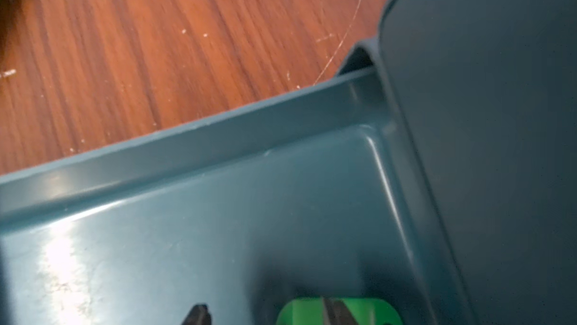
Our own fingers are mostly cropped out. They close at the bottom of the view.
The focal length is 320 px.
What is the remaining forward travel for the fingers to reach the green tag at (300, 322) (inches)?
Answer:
0.5
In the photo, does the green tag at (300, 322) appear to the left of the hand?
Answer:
No
